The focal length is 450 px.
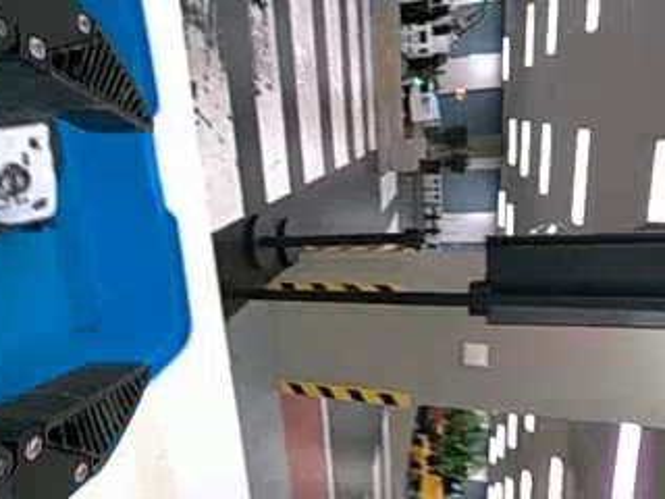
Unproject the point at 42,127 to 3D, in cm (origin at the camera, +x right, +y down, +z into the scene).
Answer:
(-16.4, -6.9, 24.4)

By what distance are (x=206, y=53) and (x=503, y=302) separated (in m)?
1.63

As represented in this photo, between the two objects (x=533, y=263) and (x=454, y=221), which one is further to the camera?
(x=454, y=221)

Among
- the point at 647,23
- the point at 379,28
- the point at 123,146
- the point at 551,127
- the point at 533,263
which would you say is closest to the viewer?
the point at 123,146

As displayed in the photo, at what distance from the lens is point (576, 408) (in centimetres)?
238.9

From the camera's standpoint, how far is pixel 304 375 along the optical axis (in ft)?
9.00

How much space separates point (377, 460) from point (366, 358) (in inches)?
176.77

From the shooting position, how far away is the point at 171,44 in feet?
1.61

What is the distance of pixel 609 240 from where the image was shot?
5.082ft

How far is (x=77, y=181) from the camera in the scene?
1.148ft

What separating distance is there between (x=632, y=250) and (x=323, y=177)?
2632 mm

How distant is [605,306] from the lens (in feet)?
4.87

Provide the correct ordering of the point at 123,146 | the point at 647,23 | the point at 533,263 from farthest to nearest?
1. the point at 647,23
2. the point at 533,263
3. the point at 123,146

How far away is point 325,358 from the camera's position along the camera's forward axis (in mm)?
2675

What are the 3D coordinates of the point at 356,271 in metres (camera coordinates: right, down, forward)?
(0.142, 0.133, 2.773)

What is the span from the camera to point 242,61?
232.3 centimetres

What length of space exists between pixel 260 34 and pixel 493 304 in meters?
1.98

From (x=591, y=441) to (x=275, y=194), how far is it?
488.9 cm

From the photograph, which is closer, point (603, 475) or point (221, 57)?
point (221, 57)

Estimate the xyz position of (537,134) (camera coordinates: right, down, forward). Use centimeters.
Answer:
(375.8, -213.1, 843.5)

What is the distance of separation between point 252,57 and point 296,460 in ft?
8.77

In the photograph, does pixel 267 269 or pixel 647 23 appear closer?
pixel 267 269

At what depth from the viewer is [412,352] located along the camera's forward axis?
8.303ft
